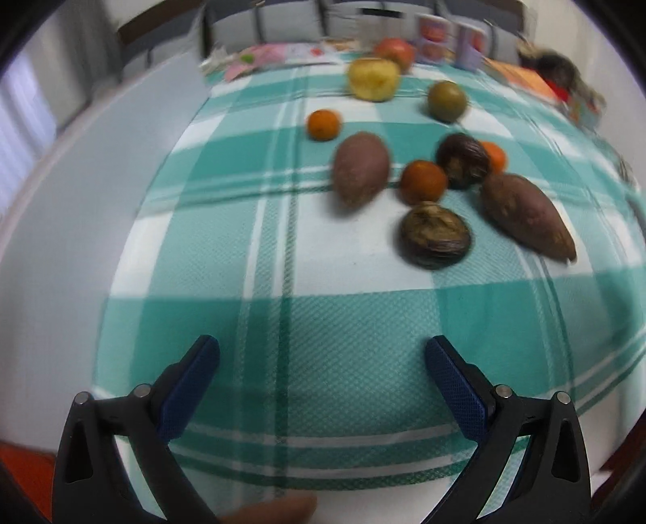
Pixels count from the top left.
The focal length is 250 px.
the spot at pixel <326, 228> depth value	147 mm
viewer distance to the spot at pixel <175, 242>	155 mm
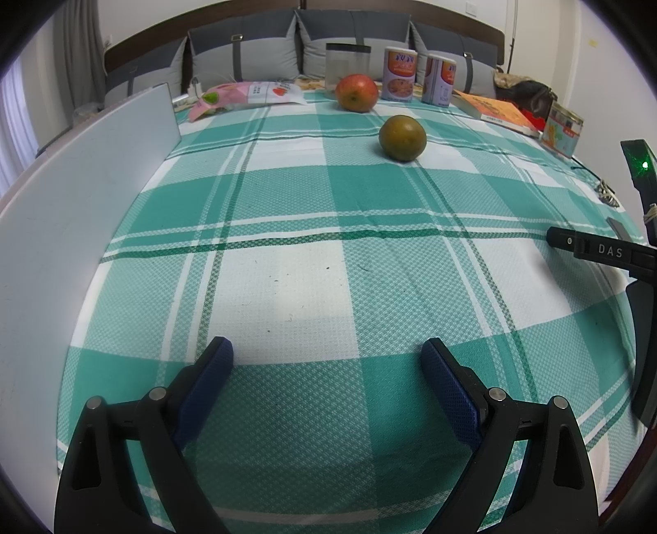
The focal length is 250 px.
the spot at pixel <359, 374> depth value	105 mm
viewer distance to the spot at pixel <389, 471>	77 mm
